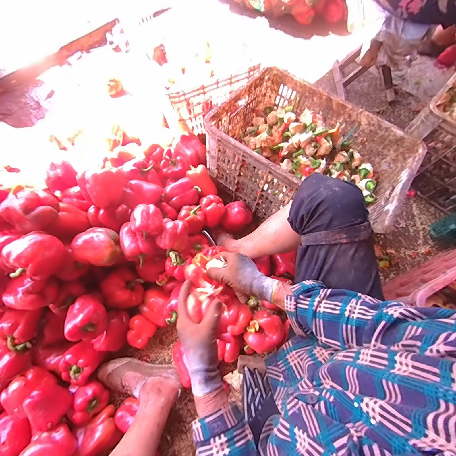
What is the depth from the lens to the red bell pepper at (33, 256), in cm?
51.0
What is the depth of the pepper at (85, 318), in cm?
57.3
